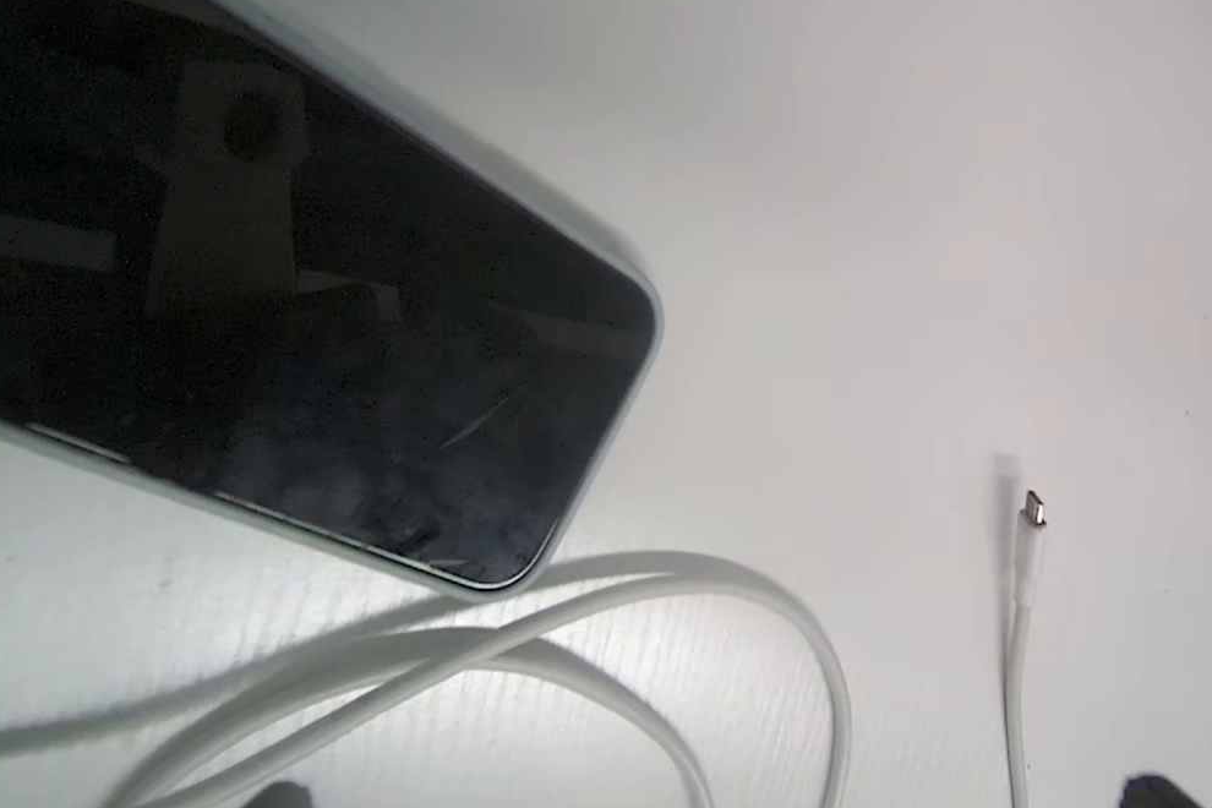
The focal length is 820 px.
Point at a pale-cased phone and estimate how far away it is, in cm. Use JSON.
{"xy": [98, 186], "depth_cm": 12.9}
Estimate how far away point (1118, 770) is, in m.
0.313
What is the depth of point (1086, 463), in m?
0.270
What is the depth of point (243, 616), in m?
0.155
